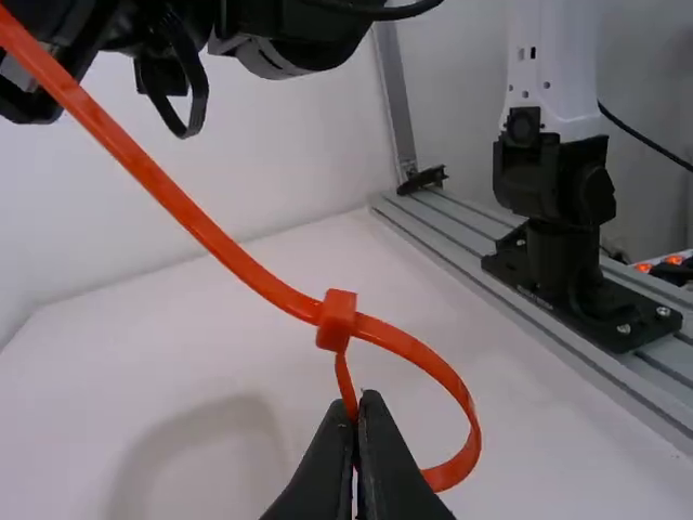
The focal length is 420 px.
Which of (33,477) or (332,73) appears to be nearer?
(33,477)

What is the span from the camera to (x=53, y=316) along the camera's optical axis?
2.440 feet

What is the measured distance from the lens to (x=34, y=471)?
0.401m

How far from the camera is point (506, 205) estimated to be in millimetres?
379

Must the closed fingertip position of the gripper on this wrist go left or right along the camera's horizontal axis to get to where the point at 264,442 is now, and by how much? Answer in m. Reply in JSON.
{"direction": "left", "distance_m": 0.079}

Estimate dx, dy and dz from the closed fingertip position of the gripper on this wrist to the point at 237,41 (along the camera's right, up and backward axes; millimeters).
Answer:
(-58, 143, -111)

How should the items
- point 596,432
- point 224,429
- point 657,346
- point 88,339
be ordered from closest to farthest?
1. point 596,432
2. point 657,346
3. point 224,429
4. point 88,339

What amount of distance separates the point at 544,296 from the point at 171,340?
0.469 meters

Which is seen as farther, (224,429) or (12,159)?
(12,159)

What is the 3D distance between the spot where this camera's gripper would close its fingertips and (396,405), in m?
0.298

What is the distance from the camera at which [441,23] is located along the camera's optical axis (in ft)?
2.514

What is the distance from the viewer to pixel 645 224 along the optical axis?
1.068 m

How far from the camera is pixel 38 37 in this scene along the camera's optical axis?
108 millimetres

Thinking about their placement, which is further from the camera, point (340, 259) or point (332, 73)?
point (332, 73)

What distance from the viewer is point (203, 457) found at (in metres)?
0.365

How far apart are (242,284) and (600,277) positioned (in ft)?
1.673

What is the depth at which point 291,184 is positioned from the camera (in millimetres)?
844

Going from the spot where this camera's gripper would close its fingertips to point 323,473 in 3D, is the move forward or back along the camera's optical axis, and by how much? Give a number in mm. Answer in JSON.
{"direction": "back", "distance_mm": 34}

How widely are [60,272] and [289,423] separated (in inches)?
26.15

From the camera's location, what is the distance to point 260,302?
61.3 centimetres

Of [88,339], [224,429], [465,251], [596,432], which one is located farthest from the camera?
[88,339]

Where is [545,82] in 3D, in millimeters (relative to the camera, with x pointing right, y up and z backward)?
(144, 138, -318)

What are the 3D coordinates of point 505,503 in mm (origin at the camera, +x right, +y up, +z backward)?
(98, -157, -276)

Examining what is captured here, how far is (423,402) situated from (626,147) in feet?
2.950

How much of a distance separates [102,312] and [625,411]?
0.745m

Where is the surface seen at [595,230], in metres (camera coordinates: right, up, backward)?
(0.205, 0.029, -0.360)

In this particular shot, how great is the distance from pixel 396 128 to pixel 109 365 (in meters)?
0.624
